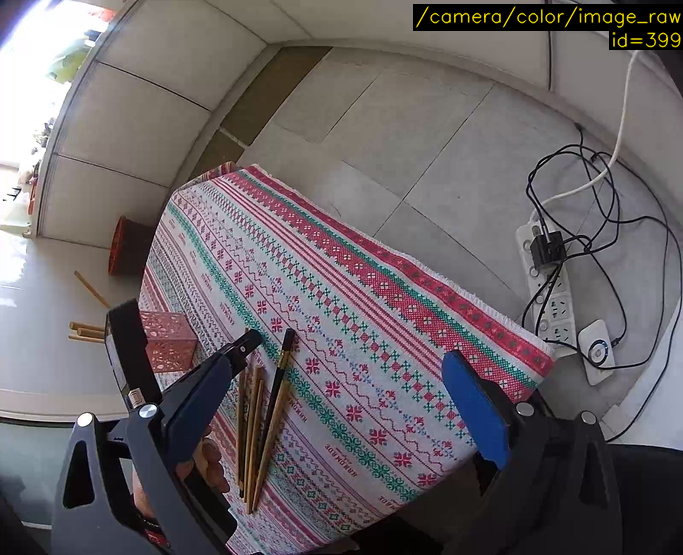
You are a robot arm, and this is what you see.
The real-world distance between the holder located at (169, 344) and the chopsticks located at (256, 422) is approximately 170 millimeters.
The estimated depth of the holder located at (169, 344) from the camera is 308 millimeters.
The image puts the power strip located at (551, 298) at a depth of 291 millimeters.
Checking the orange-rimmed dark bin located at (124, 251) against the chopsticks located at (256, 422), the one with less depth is the chopsticks.
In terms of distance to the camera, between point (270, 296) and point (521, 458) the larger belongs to point (270, 296).
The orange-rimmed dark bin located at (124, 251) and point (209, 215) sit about 758 millimeters from each other.
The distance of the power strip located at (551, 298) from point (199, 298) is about 521 millimeters.
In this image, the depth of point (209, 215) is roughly 365 millimeters.
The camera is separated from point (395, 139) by 495 millimeters.
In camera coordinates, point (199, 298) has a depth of 350 millimeters.
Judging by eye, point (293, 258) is 250 millimeters from the camera.
